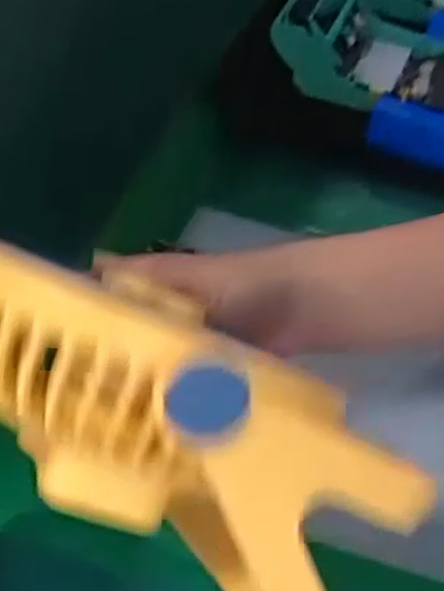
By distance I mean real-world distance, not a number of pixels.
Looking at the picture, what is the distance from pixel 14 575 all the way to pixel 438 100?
0.41 metres

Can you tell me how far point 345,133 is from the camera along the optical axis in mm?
589

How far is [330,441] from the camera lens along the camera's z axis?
0.841ft

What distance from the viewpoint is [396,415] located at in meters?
0.47

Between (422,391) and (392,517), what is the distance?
0.21 m

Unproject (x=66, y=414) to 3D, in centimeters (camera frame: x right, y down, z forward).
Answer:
(-4.5, 3.4, 24.2)

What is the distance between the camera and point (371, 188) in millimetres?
597

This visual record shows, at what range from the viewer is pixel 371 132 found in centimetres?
58.3

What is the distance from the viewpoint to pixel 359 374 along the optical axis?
0.46 meters

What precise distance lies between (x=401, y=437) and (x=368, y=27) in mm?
307

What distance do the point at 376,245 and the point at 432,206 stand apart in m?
0.21

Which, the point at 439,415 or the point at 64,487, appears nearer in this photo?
the point at 64,487

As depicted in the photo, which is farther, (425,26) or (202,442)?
(425,26)

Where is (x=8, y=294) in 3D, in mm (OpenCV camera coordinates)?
(-61, 0, 240)

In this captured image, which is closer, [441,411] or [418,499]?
[418,499]

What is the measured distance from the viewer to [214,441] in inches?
9.45

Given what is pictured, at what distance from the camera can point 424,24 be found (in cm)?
62.5

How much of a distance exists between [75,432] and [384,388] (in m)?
0.26

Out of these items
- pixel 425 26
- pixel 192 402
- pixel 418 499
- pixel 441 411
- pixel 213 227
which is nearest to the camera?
pixel 192 402

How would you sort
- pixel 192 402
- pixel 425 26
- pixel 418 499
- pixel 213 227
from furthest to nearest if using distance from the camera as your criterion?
pixel 425 26
pixel 213 227
pixel 418 499
pixel 192 402

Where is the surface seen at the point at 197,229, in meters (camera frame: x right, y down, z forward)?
(-0.016, -0.044, 0.551)

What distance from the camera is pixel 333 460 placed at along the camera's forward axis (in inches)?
10.09

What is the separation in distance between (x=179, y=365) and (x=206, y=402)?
1.3 cm
